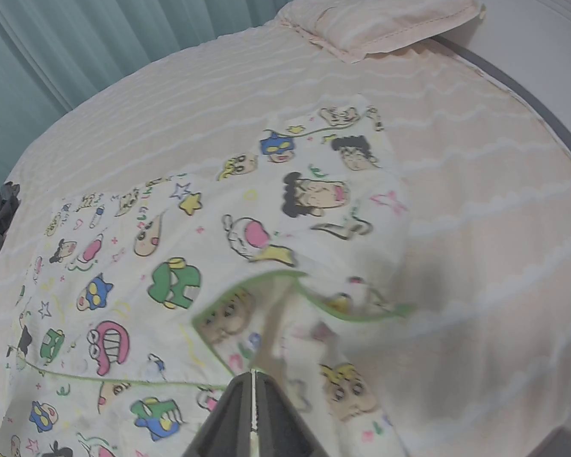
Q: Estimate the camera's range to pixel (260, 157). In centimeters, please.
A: 23.3 centimeters
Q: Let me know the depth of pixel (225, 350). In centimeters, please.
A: 13.7 centimeters
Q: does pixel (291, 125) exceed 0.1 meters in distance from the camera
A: yes
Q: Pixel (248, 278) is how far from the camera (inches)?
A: 6.2 inches
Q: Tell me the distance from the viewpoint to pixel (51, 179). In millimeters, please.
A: 374 millimeters
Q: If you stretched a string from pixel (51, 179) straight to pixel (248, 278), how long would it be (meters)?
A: 0.631 meters
